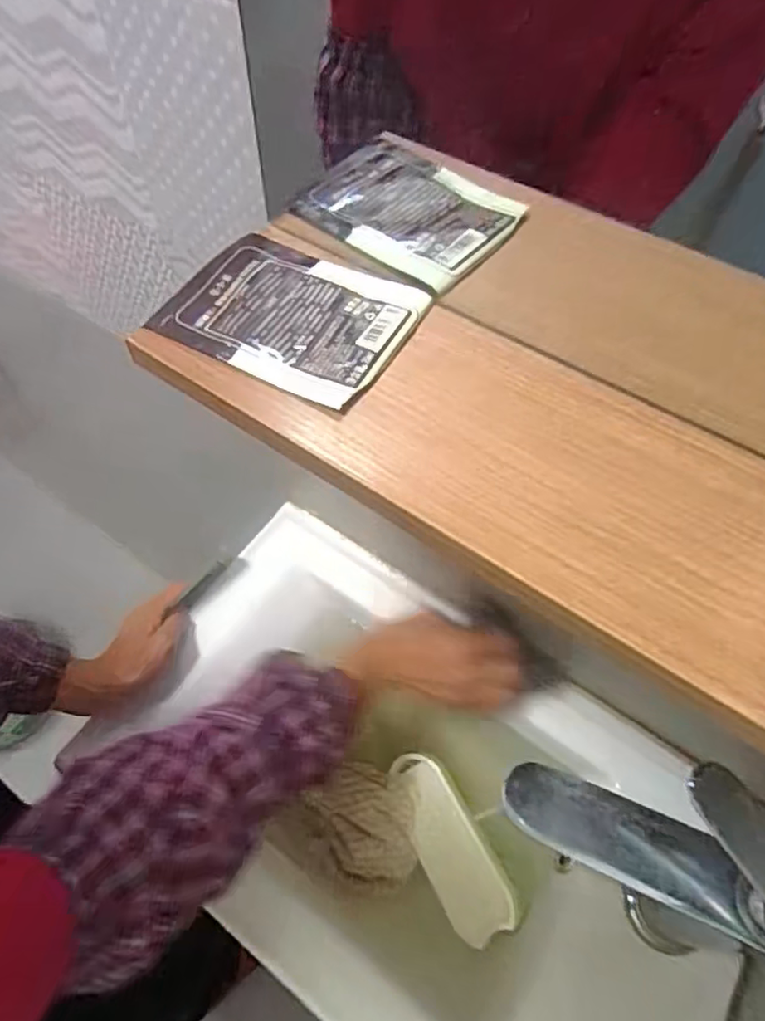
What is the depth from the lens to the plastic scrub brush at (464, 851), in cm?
50.1
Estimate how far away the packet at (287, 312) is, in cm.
28.0
